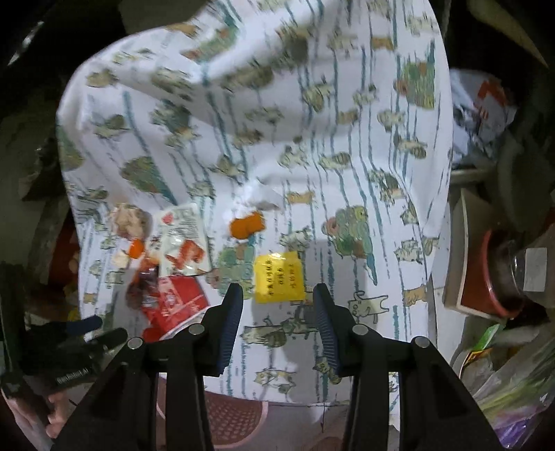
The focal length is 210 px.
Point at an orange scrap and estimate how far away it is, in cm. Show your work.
Pixel: (243, 227)
Endpoints: (230, 232), (264, 220)
Span in pixels = sqrt((264 - 230)^2 + (232 - 220)^2) = 36 px
Actual span: about 4.7 cm
Depth = focal length * actual span / span in pixels = 210 * 4.7 / 36 = 27.4 cm
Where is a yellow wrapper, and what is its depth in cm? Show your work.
Pixel: (278, 273)
Endpoints: (276, 253), (280, 301)
Span in pixels = sqrt((280 - 276)^2 + (301 - 253)^2) = 48 px
Actual span: about 6.0 cm
Depth = focal length * actual span / span in pixels = 210 * 6.0 / 48 = 26.2 cm
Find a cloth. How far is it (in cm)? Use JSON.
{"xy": [326, 101], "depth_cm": 21.9}
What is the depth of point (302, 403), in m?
0.19
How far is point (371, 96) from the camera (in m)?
0.23
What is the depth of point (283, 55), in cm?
14.9
